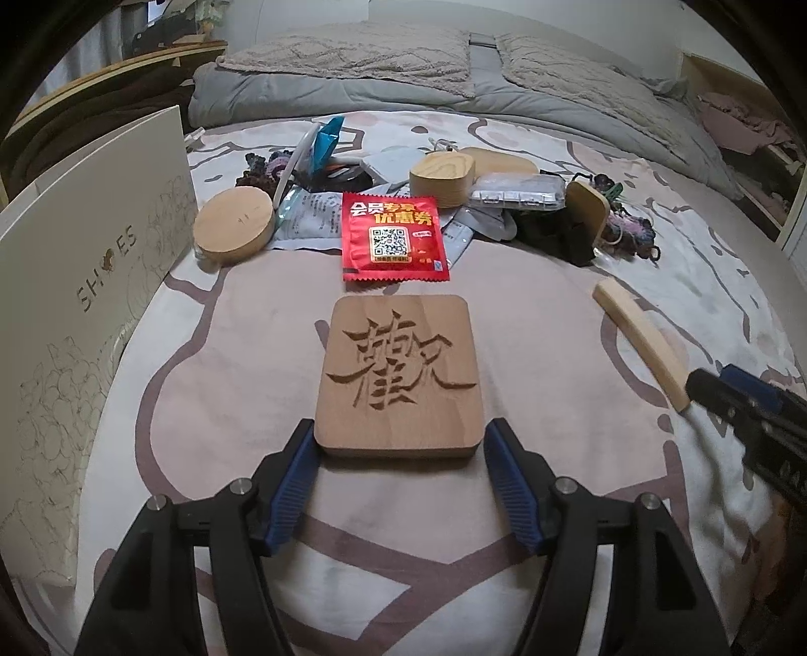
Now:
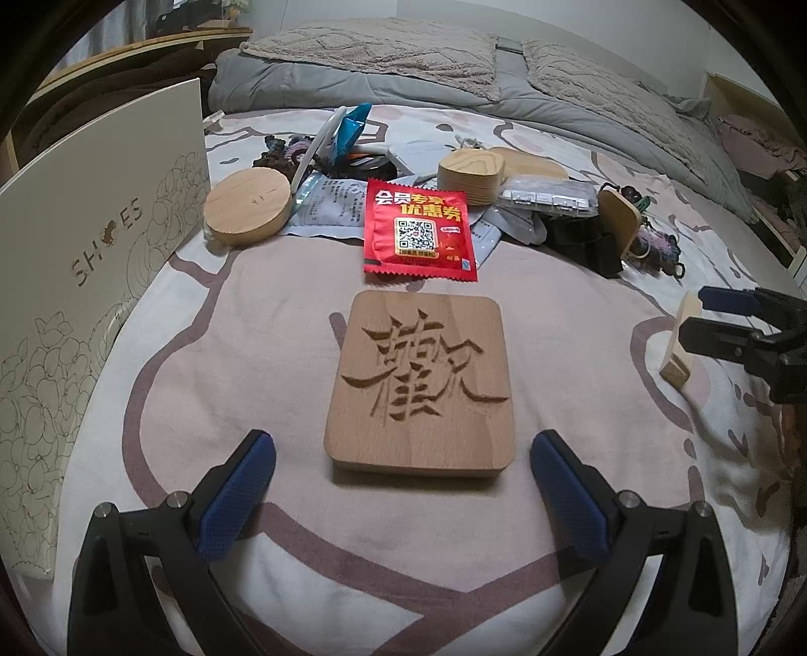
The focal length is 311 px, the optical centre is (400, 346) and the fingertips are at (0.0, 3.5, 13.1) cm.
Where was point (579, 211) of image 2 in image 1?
[546, 205]
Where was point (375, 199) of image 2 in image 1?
[350, 211]
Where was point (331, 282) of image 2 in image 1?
[315, 291]
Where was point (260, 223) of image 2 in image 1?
[247, 240]
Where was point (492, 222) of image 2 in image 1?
[464, 222]
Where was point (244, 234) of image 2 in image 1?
[233, 252]
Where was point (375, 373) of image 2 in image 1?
[356, 369]
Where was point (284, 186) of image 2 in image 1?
[267, 203]
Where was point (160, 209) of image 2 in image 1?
[153, 234]
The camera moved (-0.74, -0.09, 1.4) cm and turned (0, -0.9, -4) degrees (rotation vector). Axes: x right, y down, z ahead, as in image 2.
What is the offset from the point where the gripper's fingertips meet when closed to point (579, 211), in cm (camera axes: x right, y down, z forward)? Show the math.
Same point in image 1: (546, 205)
Lens distortion: too large to triangulate
Depth ≈ 16.2 cm
Right of the camera ≈ 11.5 cm
Down from the camera ≈ -8.7 cm
From the fingertips = (right, down, depth) − fingertips = (11.5, -8.7, 16.2) − (0.0, 3.5, 13.1) = (11.5, -12.2, 3.1) cm
Would the fingertips close on that exact spot? no
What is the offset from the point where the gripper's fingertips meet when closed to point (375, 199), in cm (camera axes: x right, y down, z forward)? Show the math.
Same point in image 1: (350, 211)
Lens distortion: too large to triangulate
Depth ≈ 16.7 cm
Right of the camera ≈ -1.5 cm
Down from the camera ≈ -8.6 cm
From the fingertips = (right, down, depth) − fingertips = (-1.5, -8.6, 16.7) − (0.0, 3.5, 13.1) = (-1.5, -12.1, 3.6) cm
Would the fingertips close on that exact spot? no
